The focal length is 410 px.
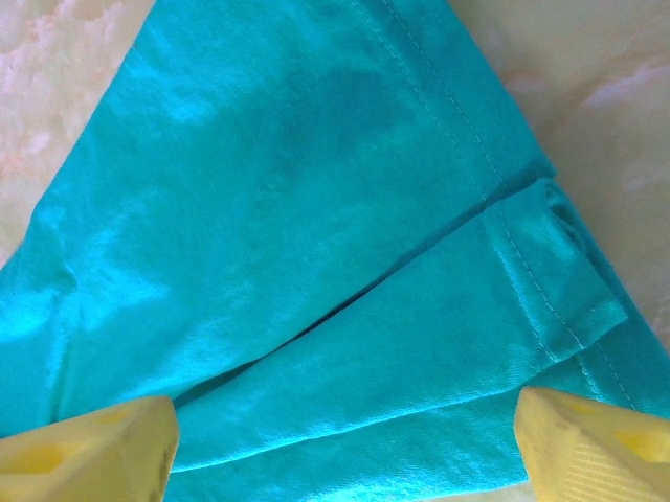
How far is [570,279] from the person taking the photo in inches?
3.66

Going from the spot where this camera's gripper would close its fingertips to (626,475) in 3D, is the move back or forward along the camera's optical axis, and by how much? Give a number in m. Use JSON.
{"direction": "back", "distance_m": 0.034}

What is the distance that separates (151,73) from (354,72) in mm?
77

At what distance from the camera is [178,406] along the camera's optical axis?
186 millimetres

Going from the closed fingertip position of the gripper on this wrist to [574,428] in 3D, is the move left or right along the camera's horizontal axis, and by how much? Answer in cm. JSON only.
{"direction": "right", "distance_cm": 4.0}

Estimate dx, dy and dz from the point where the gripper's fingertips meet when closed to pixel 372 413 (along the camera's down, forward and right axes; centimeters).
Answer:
(1.3, 3.2, 0.9)

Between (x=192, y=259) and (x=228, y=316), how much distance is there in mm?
27

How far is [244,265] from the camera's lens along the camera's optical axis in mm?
144

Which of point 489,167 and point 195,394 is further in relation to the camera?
point 195,394

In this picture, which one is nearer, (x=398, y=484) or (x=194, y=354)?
(x=398, y=484)

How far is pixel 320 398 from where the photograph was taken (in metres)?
0.136

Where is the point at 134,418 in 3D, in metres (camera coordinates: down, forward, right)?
(0.032, 0.078, -0.039)

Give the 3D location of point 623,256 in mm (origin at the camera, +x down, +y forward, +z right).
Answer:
(1, 103, 73)

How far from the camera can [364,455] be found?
0.451 feet

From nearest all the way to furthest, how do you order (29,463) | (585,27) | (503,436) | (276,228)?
1. (29,463)
2. (585,27)
3. (503,436)
4. (276,228)

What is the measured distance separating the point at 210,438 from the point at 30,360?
0.149m

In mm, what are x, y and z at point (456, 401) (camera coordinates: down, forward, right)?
(41, 112, 33)

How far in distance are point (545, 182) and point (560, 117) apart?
1.9 centimetres

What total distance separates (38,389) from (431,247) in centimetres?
26.3

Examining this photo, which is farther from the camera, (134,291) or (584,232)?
(134,291)

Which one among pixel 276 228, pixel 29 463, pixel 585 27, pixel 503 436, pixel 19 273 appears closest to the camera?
pixel 29 463

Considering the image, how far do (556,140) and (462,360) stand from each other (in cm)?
6.2

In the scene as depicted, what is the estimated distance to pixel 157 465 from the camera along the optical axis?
0.281 feet

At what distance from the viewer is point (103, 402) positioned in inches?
8.49

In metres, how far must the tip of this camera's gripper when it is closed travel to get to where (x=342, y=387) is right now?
0.038

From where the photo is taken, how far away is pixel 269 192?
0.135 m

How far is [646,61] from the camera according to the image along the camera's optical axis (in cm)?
9.1
